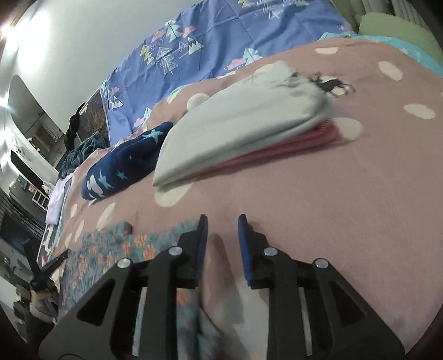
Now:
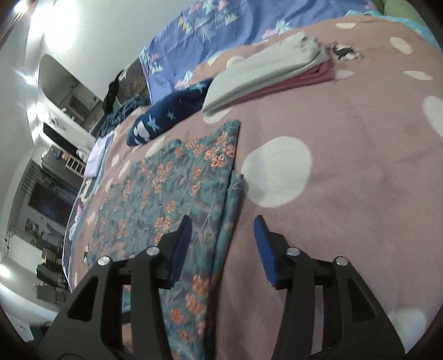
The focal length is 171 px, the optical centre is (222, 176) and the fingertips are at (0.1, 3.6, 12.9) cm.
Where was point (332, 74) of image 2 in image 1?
[335, 130]
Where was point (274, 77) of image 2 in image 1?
[260, 138]
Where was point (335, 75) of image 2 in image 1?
[339, 132]
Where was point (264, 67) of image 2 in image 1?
[243, 118]
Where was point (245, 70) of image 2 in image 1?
[214, 120]
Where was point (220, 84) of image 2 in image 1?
[177, 143]
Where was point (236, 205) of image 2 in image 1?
out of view
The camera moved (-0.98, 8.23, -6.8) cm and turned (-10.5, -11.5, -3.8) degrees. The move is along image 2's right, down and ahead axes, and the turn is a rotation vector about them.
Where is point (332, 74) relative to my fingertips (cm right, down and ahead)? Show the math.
In image 1: (335, 130)
Lens distortion: too large to triangulate
Depth: about 16.6 cm
Right of the camera: about 15.1 cm
Down from the camera: about -14.0 cm
From the fingertips = (right, down, depth) - fingertips = (15.1, -14.0, 16.6) - (0.1, 3.6, 12.9) = (15.0, -17.6, 3.7) cm
If I closed now, would that point be between the fingertips? no
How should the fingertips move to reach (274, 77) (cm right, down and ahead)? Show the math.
In image 1: (260, 138)
Lens distortion: too large to triangulate
Depth: about 20.3 cm
Right of the camera: about 7.3 cm
Down from the camera: about -13.9 cm
From the fingertips = (right, down, depth) - fingertips = (7.3, -13.9, 20.3) - (0.1, 3.6, 12.9) = (7.2, -17.5, 7.4) cm
If I closed now, would that point be between the fingertips? no
